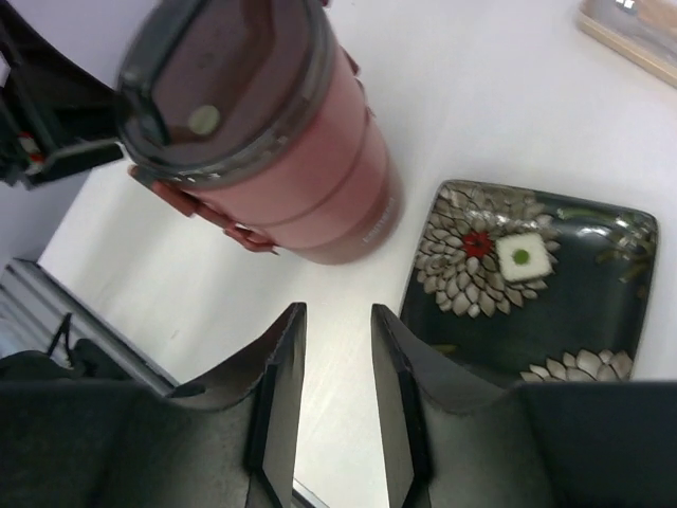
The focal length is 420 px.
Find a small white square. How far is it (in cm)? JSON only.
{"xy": [523, 253], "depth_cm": 36.4}
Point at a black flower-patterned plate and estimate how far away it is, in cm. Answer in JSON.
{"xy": [563, 320], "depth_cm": 36.1}
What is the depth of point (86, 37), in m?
0.577
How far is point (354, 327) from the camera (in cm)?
43.0
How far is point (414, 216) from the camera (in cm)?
43.6
